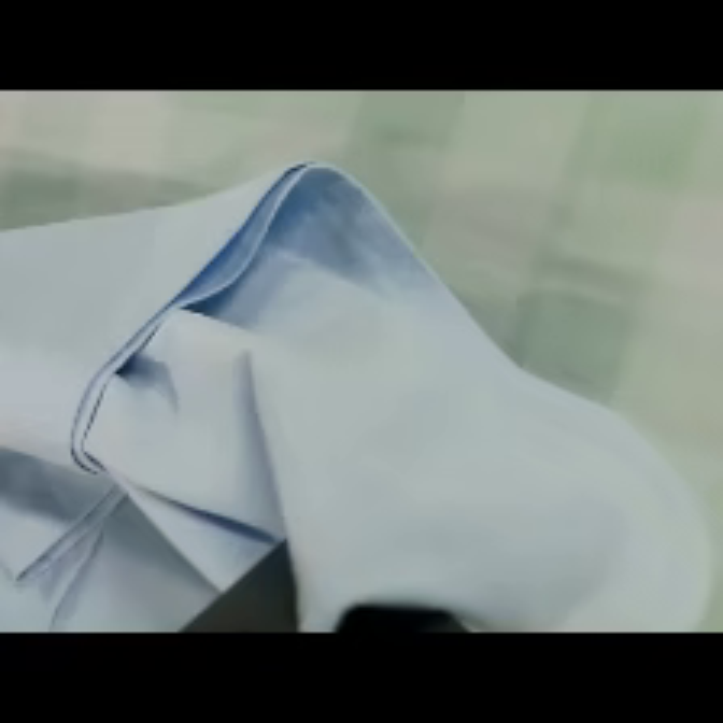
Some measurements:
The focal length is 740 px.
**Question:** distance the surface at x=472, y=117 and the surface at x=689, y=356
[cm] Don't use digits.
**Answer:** Eleven centimetres.

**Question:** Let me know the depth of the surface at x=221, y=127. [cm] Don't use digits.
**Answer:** Thirty centimetres.

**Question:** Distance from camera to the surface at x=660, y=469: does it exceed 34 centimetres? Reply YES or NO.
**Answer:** NO.

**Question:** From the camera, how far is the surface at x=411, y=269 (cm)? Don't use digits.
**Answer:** Twenty-seven centimetres.

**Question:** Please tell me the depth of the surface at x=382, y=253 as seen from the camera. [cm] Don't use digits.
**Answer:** Twenty-seven centimetres.

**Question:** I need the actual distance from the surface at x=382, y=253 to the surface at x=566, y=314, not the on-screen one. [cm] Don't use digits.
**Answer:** Seven centimetres.

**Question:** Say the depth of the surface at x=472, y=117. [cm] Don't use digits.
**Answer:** Twenty-six centimetres.

